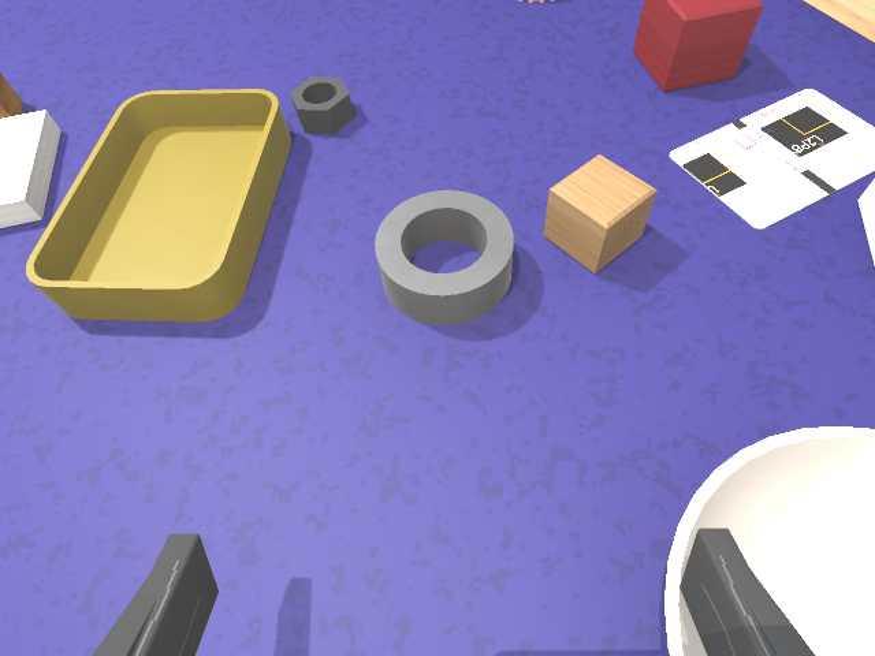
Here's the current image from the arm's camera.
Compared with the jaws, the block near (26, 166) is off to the left.
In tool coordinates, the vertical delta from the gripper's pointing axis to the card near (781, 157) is 0.04 metres up.
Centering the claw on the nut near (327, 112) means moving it 0.05 metres left and 0.05 metres up.
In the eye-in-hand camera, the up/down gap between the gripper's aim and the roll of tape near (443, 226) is 0.02 metres up.
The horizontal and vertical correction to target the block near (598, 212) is 0.05 metres right and 0.03 metres up.
